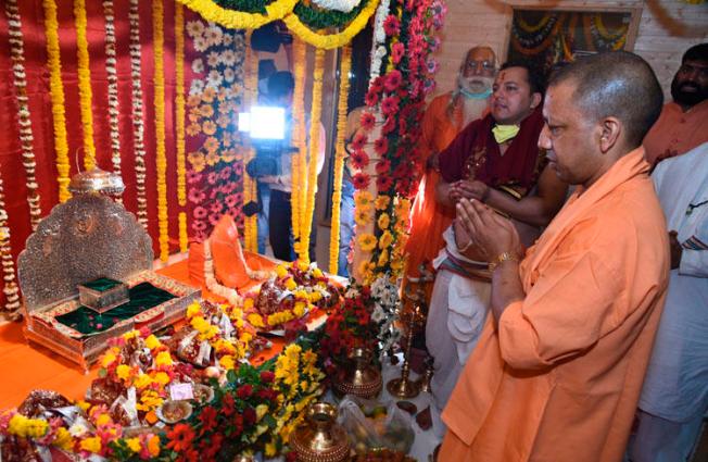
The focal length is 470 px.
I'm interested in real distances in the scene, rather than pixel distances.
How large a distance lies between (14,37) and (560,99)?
303cm

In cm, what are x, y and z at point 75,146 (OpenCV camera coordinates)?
(-195, -59, 332)

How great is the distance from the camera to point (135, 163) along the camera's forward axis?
3807 millimetres

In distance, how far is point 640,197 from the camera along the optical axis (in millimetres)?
1450

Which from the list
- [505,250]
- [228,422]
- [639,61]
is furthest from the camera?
[228,422]

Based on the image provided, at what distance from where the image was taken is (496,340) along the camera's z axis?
1.80 m

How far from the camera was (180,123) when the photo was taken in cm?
405

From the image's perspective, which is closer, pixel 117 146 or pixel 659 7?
pixel 117 146

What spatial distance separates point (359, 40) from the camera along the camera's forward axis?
4.34 metres

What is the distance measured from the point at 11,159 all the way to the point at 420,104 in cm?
290

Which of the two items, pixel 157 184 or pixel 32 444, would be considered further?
pixel 157 184

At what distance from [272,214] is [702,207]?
138 inches

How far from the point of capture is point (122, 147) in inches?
145

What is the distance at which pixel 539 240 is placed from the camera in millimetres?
1722

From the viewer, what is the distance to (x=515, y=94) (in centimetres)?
288

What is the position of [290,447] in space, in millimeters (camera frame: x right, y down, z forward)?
(-344, 1169, 2562)

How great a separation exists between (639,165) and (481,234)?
546mm

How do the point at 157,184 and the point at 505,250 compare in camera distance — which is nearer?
the point at 505,250

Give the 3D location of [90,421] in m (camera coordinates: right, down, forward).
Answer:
(-1.22, 0.88, 2.19)

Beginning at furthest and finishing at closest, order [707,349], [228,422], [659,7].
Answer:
[659,7] → [707,349] → [228,422]

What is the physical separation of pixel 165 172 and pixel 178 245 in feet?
2.31

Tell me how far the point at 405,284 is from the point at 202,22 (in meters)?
2.87

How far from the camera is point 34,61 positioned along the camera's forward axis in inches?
116
